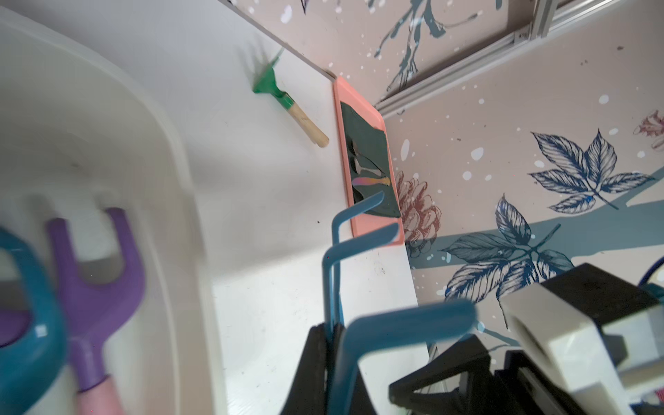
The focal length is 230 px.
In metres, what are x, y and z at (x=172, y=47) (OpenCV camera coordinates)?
(-0.168, -0.157, 0.250)

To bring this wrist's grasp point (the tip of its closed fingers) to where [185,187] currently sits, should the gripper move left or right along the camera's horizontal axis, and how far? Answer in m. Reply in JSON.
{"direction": "left", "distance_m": 0.094}

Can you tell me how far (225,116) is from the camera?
0.936ft

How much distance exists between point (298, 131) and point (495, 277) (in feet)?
2.10

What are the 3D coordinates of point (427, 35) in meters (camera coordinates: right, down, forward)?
(0.243, -0.383, 0.567)

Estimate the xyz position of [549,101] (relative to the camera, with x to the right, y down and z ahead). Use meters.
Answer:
(0.535, -0.229, 0.559)

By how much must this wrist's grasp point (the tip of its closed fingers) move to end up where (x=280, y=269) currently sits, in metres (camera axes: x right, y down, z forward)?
(-0.062, 0.030, 0.206)

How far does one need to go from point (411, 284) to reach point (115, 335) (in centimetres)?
64.5

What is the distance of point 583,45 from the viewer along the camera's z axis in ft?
1.71

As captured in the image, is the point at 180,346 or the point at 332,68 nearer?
the point at 180,346

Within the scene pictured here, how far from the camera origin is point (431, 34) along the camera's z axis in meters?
0.57

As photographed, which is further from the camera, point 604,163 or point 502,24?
point 502,24

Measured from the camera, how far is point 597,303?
0.336 ft

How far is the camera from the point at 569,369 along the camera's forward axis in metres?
0.09

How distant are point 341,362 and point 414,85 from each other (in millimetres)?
796

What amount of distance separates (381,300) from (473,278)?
34.3 centimetres

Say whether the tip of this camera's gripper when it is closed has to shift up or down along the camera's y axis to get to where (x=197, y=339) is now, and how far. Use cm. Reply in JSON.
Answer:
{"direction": "down", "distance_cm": 3.2}

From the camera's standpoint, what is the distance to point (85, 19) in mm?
195

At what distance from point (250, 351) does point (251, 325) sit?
24 millimetres

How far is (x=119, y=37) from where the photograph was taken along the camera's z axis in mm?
212

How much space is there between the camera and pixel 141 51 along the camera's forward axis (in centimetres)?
22.5

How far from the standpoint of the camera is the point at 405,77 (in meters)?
0.71

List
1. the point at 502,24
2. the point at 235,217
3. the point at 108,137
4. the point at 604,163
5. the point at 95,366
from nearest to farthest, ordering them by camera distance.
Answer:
1. the point at 95,366
2. the point at 108,137
3. the point at 235,217
4. the point at 604,163
5. the point at 502,24

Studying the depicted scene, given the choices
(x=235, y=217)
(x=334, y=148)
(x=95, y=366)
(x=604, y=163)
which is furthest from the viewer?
(x=604, y=163)

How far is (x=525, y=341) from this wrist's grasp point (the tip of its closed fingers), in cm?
10.2

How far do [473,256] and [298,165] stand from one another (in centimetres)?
58.4

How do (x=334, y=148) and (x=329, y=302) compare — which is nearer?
(x=329, y=302)
